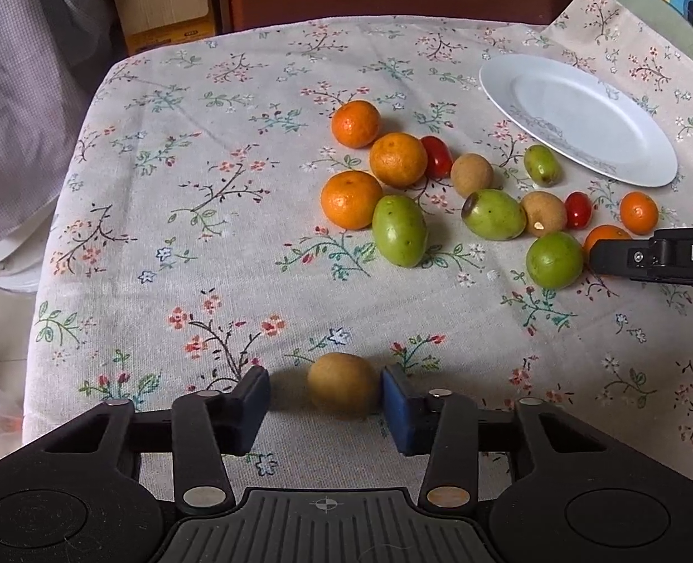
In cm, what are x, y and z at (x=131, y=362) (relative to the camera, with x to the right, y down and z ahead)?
(-9.8, 3.8, 17.0)

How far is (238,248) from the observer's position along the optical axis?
215mm

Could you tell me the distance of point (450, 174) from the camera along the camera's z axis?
0.836ft

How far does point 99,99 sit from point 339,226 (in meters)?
0.272

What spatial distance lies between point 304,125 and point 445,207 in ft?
0.397

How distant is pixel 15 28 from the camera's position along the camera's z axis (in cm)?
29.6

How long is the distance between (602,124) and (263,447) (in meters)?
0.389

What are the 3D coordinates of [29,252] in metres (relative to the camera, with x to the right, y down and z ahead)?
(-0.496, -0.044, 0.515)

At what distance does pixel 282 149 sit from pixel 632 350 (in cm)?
25.0

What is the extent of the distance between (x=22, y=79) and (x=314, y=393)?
51.7cm

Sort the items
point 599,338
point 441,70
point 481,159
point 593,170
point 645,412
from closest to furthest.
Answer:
point 645,412 < point 599,338 < point 481,159 < point 593,170 < point 441,70

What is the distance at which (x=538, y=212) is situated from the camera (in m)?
0.219

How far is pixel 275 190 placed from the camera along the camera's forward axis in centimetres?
24.4

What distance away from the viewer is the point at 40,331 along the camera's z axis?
6.79 inches

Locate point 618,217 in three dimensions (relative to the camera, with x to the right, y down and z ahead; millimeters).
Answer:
(196, -45, 252)

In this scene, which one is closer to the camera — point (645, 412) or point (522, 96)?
point (645, 412)

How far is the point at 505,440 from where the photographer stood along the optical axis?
0.092 meters

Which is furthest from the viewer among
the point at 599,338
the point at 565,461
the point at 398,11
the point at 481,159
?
the point at 398,11

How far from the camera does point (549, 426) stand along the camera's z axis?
86 mm

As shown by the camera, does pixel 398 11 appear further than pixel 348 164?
Yes

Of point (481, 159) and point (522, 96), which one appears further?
point (522, 96)

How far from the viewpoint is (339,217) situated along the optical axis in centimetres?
21.6

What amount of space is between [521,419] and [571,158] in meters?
0.245
